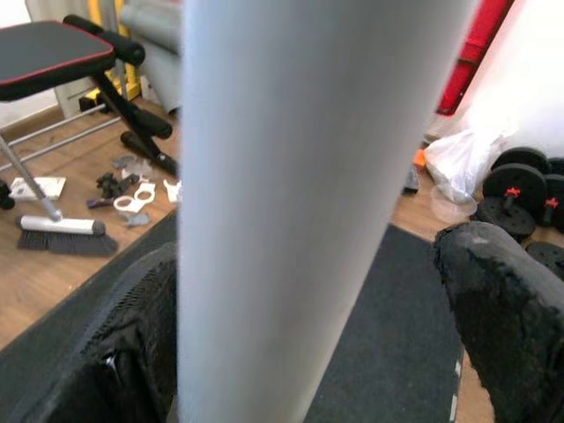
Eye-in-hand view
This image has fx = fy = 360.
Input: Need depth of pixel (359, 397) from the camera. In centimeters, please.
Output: 79.3 centimeters
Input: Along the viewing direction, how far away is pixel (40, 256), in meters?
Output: 0.950 meters
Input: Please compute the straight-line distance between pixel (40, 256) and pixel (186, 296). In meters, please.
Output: 1.090 meters
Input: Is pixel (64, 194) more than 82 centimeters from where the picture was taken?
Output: yes
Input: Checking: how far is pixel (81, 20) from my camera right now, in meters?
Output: 0.956 meters
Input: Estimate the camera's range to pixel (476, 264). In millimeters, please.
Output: 78 millimeters
